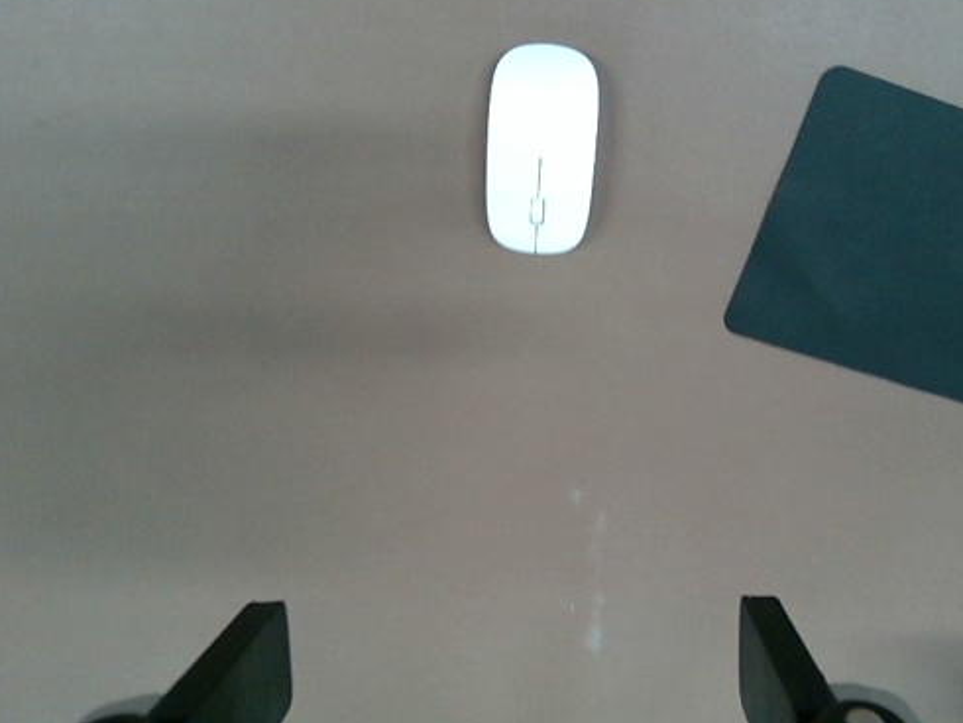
Distance from the fingertips to the mouse at (543, 175): 28.6 cm.
